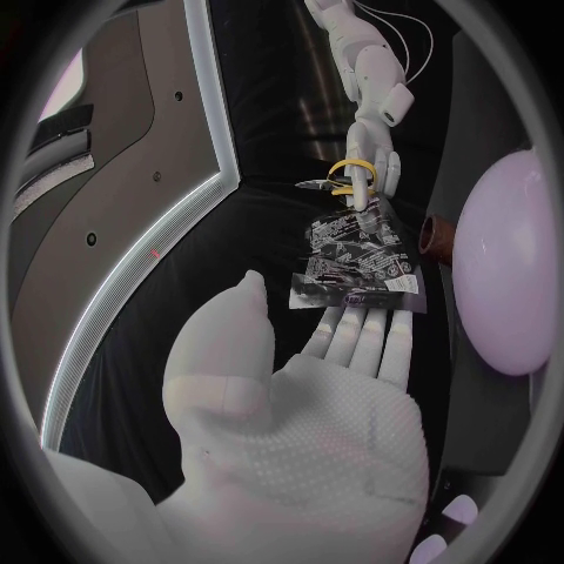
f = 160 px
How far does pixel (348, 111) sit from pixel (276, 290) in metres?
1.078 metres

Give me the depth of pixel (400, 195). (Unit: metres)
0.912 metres

closest to cam between pixel (176, 212) and pixel (348, 111)?
Pixel (348, 111)

Any idea how far pixel (201, 248) is from pixel (153, 167) in metres?
0.674 metres

What's the distance from my viewpoint to pixel (234, 233) in metres?
1.150 metres

How far away from the viewer does pixel (276, 290) sit in metres?
0.798 metres

